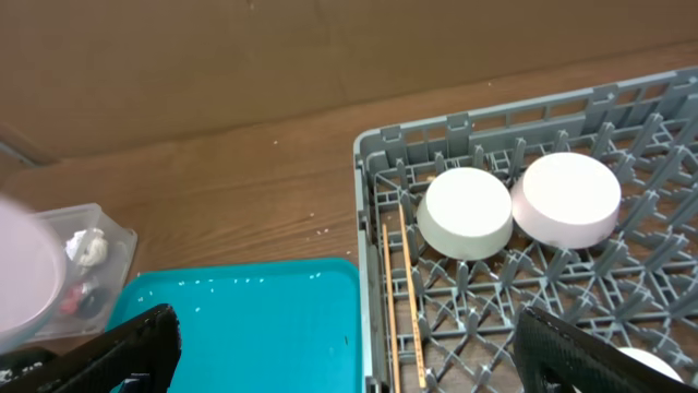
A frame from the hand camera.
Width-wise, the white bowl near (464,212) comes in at 10.8 centimeters.
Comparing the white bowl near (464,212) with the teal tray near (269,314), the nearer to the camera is the white bowl.
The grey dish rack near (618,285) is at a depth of 39.9 centimeters.
